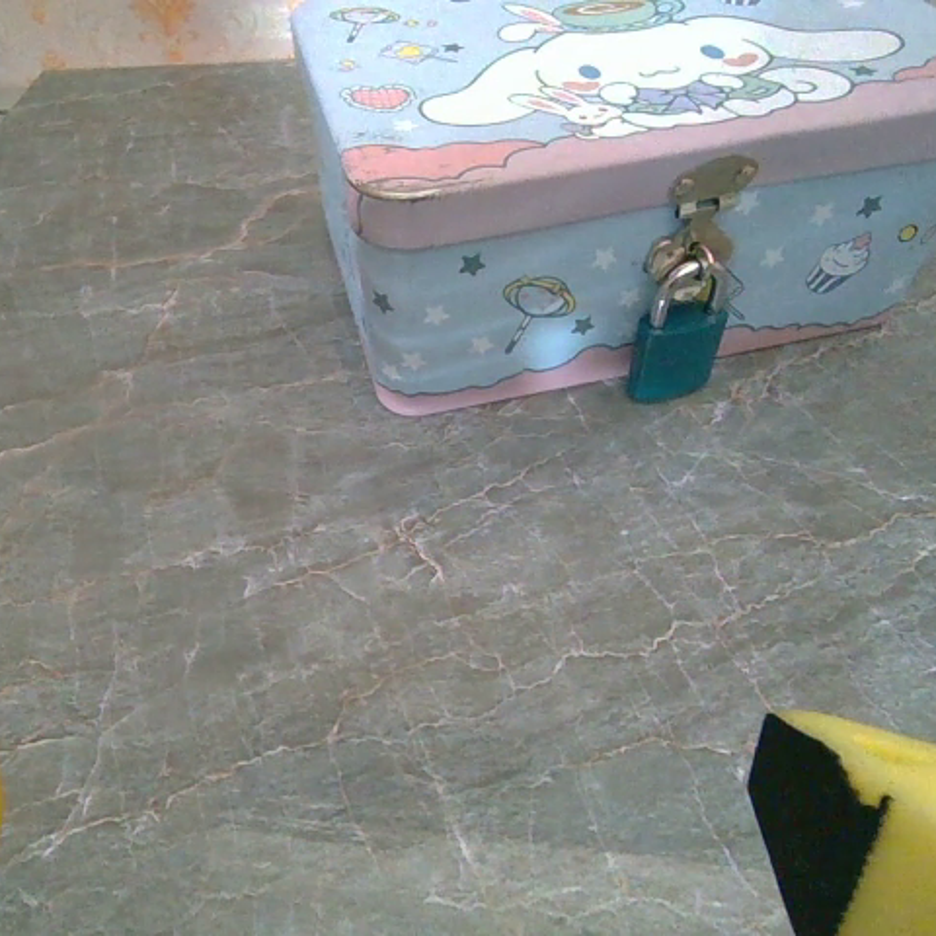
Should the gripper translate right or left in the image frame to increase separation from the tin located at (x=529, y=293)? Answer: left
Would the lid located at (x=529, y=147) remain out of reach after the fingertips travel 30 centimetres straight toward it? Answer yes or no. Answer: no
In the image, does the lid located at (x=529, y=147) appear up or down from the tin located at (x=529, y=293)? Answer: up
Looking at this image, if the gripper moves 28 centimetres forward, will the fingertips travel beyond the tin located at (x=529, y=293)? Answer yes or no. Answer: yes
